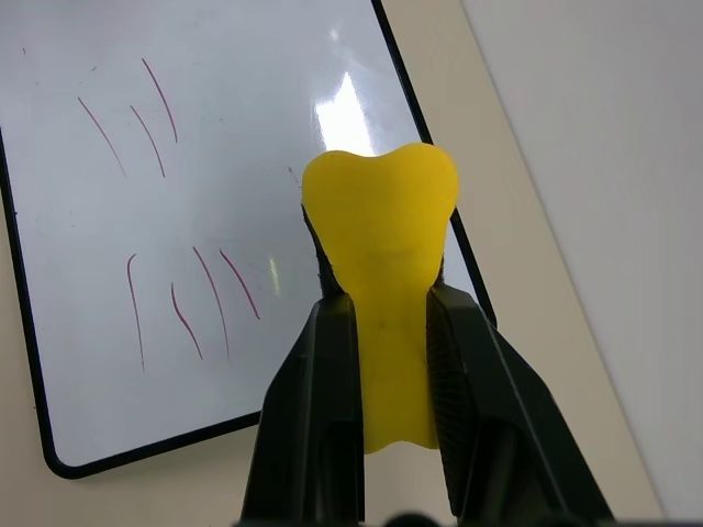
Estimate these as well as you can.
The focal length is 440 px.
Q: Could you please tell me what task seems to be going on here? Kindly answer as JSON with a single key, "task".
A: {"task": "erasing red marks from a whiteboard"}
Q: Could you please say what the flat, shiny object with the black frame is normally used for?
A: Writing and drawing with markers
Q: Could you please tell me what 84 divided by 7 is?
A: 12
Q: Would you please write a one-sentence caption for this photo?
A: A black gripper holds a yellow, bone-shaped object over a whiteboard with red pen strokes.
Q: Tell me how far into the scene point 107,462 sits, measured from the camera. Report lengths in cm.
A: 19 cm
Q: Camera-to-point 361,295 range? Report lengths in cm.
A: 10 cm
